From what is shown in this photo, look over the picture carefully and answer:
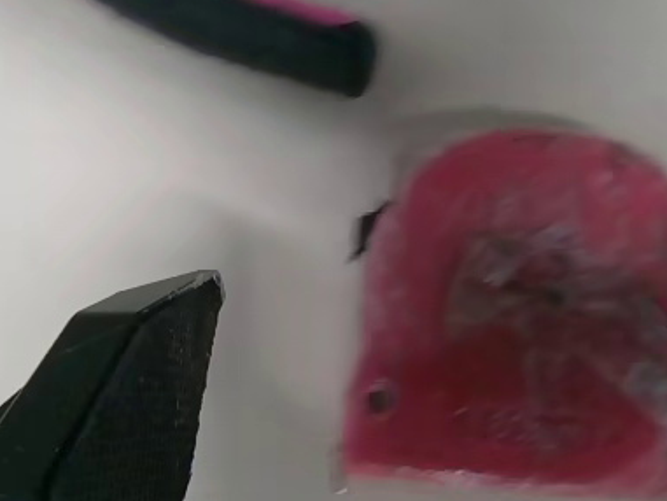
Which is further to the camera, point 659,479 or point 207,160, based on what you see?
point 207,160

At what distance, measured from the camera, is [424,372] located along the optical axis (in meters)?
0.096

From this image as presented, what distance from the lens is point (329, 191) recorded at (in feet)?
0.391

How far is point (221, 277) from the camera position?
116 millimetres

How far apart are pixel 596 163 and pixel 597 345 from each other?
1.09 inches

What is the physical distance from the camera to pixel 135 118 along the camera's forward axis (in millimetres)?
124

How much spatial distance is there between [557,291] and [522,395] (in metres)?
0.016

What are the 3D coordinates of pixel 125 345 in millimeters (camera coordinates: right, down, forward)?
(-21, 10, 73)

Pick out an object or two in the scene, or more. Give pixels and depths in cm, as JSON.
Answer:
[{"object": "pink tape measure", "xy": [531, 310], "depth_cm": 9.7}]

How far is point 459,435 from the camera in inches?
3.76

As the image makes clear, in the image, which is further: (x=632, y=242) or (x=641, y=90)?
(x=641, y=90)

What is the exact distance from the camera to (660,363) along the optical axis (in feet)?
0.315

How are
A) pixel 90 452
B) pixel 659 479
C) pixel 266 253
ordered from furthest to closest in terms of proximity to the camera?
pixel 266 253 > pixel 659 479 > pixel 90 452

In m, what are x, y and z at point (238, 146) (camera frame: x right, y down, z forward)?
(-0.016, -0.018, 0.122)

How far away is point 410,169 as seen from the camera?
0.120 meters

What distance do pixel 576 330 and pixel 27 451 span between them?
7.1 centimetres

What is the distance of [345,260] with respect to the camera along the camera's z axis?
0.382ft
